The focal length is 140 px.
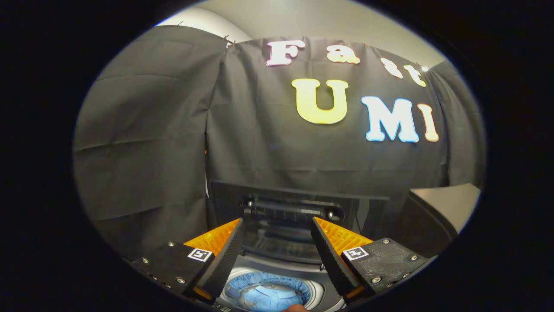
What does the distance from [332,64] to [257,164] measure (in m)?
0.849

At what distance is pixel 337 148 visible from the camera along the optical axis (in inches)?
27.18

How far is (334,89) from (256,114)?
0.467 meters

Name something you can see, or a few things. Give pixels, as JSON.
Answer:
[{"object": "grey ledge", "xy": [450, 203]}]

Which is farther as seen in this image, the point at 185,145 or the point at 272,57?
the point at 272,57

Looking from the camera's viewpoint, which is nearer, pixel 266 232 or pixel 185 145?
pixel 266 232

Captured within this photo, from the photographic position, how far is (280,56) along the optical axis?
0.677 m

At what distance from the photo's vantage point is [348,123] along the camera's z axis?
0.673 m

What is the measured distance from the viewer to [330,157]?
2.288 ft

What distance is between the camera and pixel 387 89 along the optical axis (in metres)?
0.564

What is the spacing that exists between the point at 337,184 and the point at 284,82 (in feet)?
2.359

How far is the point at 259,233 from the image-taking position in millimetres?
252

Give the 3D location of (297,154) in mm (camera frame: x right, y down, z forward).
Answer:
(82, -40, 710)

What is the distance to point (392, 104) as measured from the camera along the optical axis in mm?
568

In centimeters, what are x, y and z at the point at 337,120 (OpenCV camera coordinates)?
(29.9, -25.3, 68.3)

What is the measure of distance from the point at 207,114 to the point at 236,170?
0.392 m

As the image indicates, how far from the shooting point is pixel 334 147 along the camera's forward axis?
0.692m

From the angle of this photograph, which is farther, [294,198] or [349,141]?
[349,141]
